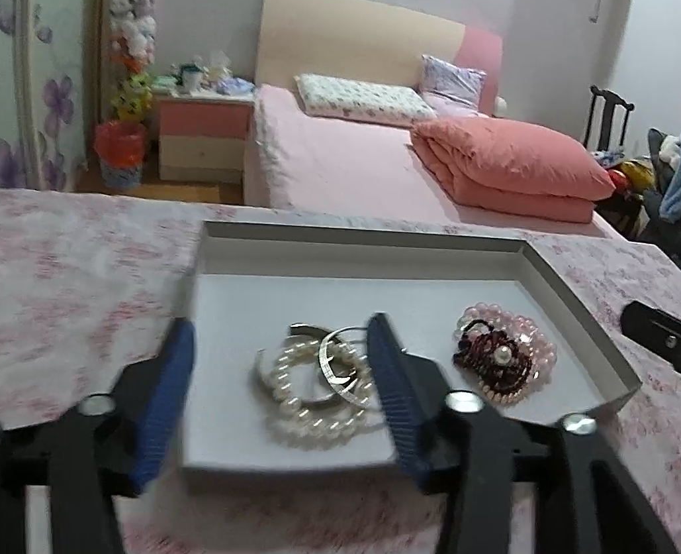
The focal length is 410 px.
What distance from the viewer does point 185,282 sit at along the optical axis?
0.300 meters

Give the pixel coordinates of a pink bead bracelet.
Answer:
(533, 348)

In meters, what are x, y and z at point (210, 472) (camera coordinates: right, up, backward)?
(-0.054, -0.090, -0.162)

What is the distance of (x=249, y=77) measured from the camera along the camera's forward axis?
1.988 metres

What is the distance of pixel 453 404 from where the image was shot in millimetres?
79

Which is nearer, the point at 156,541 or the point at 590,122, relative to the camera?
the point at 156,541

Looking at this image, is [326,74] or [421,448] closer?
[421,448]

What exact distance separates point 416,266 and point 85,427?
336mm

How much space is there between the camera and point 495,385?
0.894 ft

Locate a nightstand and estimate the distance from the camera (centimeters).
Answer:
[202, 136], 181.6 centimeters

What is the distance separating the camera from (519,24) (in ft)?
6.958

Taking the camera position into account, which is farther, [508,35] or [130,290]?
[508,35]

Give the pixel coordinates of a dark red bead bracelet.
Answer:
(487, 362)

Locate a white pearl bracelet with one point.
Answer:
(302, 401)

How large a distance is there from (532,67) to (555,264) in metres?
2.558

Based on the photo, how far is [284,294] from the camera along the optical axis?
1.035 feet

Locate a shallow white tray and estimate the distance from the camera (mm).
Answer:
[580, 309], 332 mm

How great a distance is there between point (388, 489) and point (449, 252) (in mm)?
240

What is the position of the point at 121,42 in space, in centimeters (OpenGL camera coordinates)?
(-105.1, 113.6, -154.3)

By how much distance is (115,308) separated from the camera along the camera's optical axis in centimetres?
25.9

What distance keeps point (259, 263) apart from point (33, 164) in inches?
56.82

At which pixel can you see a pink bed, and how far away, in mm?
[348, 163], 1385 mm

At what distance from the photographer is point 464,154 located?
4.130ft
